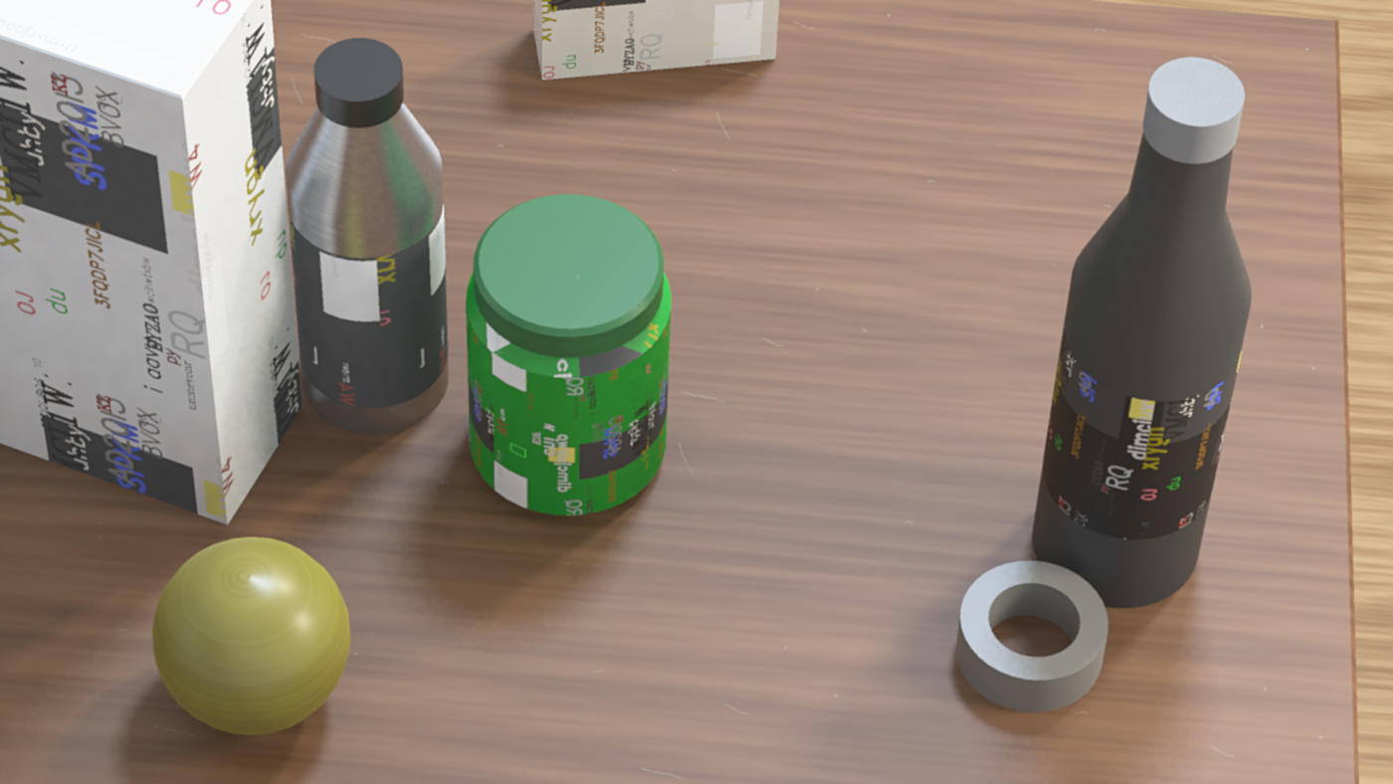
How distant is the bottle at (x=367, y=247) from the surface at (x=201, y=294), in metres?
about 0.07 m

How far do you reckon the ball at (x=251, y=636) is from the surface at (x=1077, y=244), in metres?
about 0.38 m

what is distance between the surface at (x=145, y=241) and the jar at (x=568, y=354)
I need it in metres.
about 0.15 m

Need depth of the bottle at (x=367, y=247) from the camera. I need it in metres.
about 1.34 m

